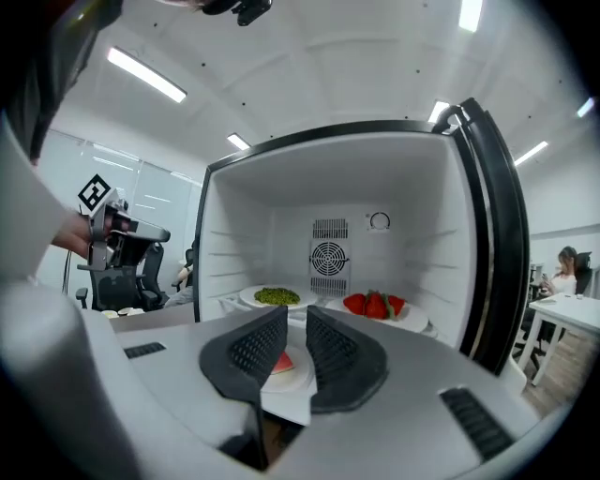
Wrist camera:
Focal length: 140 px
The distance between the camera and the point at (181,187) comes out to 226 centimeters.
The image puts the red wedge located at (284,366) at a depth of 25 centimeters.
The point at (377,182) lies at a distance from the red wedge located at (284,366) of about 43 centimeters.
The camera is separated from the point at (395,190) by 24 centimeters.
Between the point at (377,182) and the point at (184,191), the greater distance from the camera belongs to the point at (184,191).
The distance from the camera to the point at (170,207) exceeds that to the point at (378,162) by 190 centimeters.
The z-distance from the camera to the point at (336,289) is 33 centimeters.
